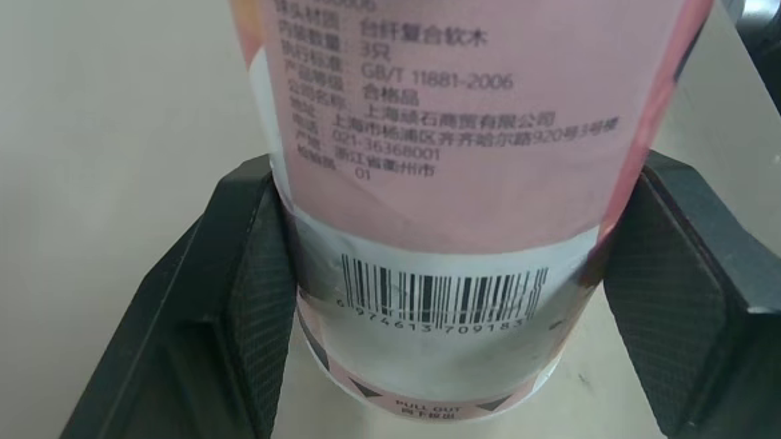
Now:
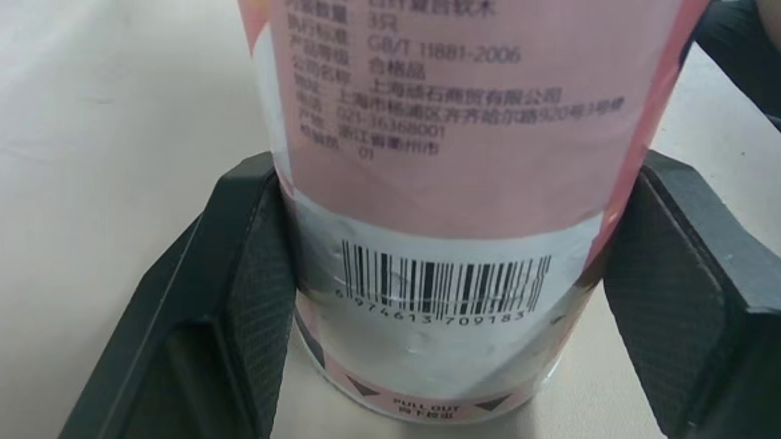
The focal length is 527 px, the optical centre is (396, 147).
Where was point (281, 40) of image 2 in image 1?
moved
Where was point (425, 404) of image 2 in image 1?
moved
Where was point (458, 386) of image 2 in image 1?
moved
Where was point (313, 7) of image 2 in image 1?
moved
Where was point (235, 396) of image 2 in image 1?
on the gripper
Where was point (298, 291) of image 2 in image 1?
on the gripper
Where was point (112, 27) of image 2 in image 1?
out of view
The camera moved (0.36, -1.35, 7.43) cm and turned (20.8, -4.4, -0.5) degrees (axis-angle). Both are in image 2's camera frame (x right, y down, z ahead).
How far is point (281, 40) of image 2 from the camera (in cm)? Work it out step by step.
Match in image 1: it moved, so can't triangulate
Depth by eye ≈ 5.7 cm
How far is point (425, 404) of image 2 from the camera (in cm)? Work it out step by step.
Match in image 1: it moved, so can't triangulate
Depth by eye ≈ 8.6 cm
